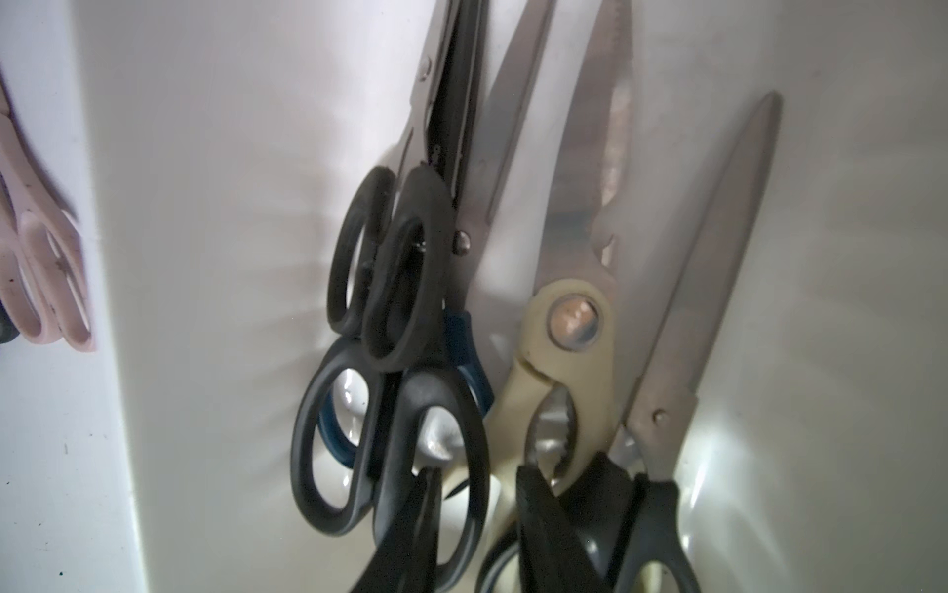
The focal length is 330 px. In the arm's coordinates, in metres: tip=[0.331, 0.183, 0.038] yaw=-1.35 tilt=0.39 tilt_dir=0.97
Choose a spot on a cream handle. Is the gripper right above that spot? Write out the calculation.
Cream handle: at (591, 381)
Spot straight below the gripper: (475, 482)
Error right in the picture: about 0.031 m
Error up in the picture: about 0.027 m
Picture right, in the arm's axes = (cos(yaw), sin(yaw)) = (cos(-1.35), sin(-1.35)) = (0.219, -0.976)
Picture up, in the arm's axes = (-sin(yaw), cos(yaw)) = (0.976, 0.219)
Move = error right * picture right + error up * picture up = 0.031 * (0.219, -0.976) + 0.027 * (0.976, 0.219) = (0.033, -0.024) m
Goal = tip + move = (0.331, 0.183) + (0.033, -0.024) = (0.364, 0.159) m
Length of the move = sqrt(0.033^2 + (-0.024)^2) = 0.041 m
Lined up (within 0.02 m)? 0.041 >= 0.02, so no
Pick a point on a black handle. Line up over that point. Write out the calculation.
Black handle: at (395, 442)
Spot straight below the gripper: (475, 482)
Error right in the picture: about -0.027 m
Error up in the picture: about 0.005 m
Picture right, in the arm's axes = (cos(yaw), sin(yaw)) = (cos(-1.35), sin(-1.35)) = (0.219, -0.976)
Picture up, in the arm's axes = (-sin(yaw), cos(yaw)) = (0.976, 0.219)
Move = error right * picture right + error up * picture up = -0.027 * (0.219, -0.976) + 0.005 * (0.976, 0.219) = (-0.001, 0.027) m
Goal = tip + move = (0.331, 0.183) + (-0.001, 0.027) = (0.330, 0.210) m
Length of the move = sqrt((-0.001)^2 + 0.027^2) = 0.027 m
Lined up before the move (within 0.02 m)? 0.027 >= 0.02, so no
